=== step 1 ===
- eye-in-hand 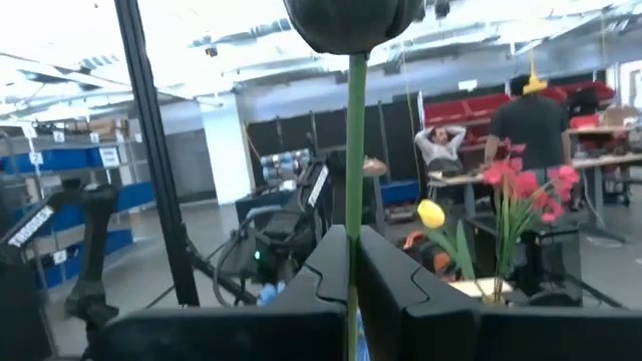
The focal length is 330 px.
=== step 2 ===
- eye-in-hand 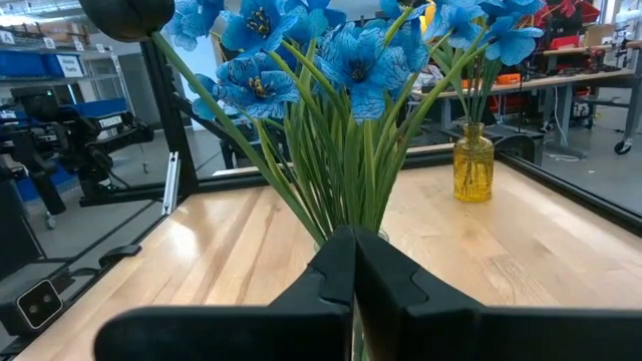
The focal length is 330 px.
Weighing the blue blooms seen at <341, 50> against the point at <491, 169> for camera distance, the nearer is the blue blooms seen at <341, 50>.
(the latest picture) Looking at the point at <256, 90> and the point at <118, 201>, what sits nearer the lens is the point at <256, 90>.
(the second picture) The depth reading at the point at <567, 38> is 3.5 m.
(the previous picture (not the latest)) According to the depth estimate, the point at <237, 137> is 4.6 m from the camera.
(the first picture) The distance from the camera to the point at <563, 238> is 2.0 m.
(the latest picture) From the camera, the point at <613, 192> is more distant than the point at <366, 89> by 2.2 m.
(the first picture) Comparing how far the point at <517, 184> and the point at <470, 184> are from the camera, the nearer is the point at <517, 184>.
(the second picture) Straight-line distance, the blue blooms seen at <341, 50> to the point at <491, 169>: 0.5 m.
